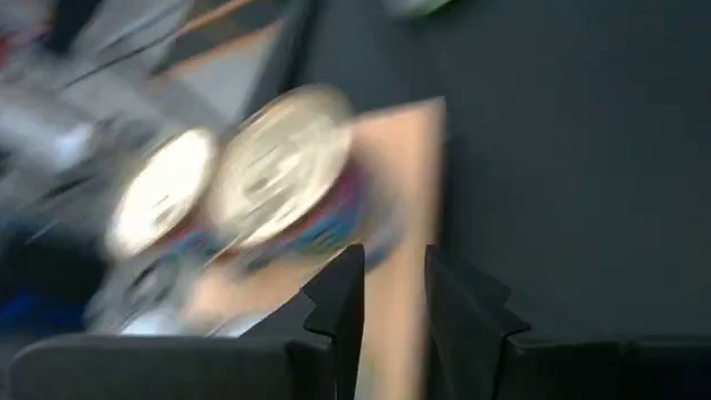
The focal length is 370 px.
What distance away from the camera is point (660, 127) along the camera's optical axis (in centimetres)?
22.1

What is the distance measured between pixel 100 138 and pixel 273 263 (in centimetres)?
303.2

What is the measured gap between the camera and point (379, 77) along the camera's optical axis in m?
0.370

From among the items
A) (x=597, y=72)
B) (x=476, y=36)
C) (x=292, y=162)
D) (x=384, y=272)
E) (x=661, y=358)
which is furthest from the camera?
(x=476, y=36)

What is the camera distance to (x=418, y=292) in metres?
0.207

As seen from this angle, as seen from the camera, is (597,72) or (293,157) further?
(597,72)

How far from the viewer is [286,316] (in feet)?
0.213

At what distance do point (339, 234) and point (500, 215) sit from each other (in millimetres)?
123

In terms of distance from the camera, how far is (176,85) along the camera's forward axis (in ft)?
8.466

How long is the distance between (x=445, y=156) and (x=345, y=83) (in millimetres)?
158

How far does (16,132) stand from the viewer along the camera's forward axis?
2608 mm

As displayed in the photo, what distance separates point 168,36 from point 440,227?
351.1cm

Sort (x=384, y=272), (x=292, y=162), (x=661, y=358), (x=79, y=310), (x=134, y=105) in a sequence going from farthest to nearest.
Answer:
(x=134, y=105)
(x=79, y=310)
(x=384, y=272)
(x=292, y=162)
(x=661, y=358)

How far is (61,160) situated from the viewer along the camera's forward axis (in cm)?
272.8

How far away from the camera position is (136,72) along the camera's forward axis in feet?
10.114

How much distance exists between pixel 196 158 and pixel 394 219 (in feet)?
0.427

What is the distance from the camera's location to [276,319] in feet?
0.211

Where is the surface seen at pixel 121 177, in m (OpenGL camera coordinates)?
(-1.556, 0.149, -2.422)

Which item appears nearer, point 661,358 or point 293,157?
point 661,358

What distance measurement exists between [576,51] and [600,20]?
0.031 metres

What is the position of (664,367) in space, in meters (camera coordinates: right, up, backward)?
(0.030, -0.016, -0.035)

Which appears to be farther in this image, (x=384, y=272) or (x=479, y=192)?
(x=479, y=192)

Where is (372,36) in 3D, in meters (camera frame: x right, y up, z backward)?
(0.019, 0.180, -0.404)
